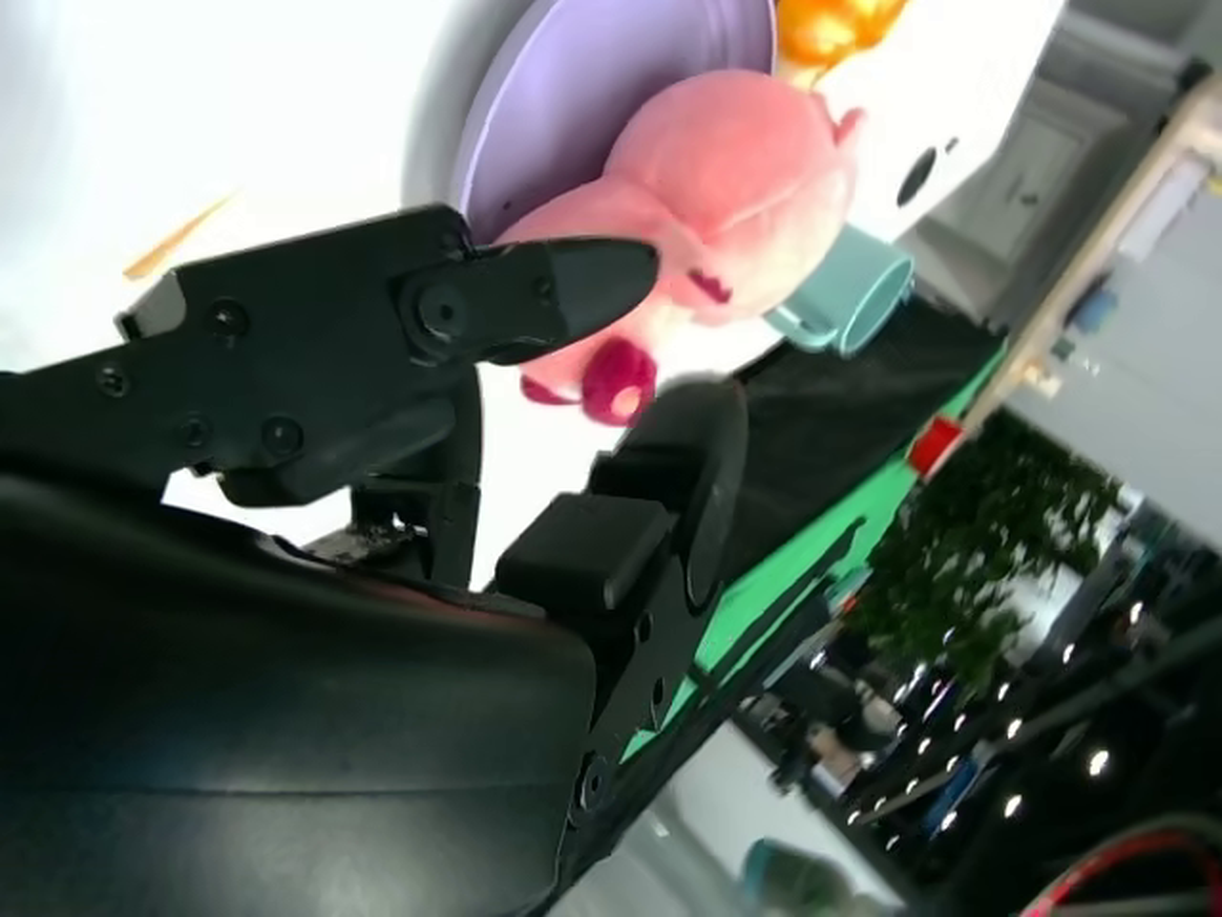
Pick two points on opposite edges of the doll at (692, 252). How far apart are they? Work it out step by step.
Physical span: about 9.4 cm
Edge pixels: (607, 158), (754, 319)
Span in the image = sqrt((754 - 607)^2 + (319 - 158)^2) = 218 px
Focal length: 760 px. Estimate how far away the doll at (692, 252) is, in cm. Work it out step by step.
Distance = focal length * physical span / span in the image = 760 * 9.4 / 218 = 32.8 cm
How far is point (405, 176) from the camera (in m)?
0.278
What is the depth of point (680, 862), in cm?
153.1
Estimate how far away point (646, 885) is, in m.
1.575
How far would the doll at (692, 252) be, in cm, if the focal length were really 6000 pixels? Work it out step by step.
Distance = focal length * physical span / span in the image = 6000 * 9.4 / 218 = 258.7 cm
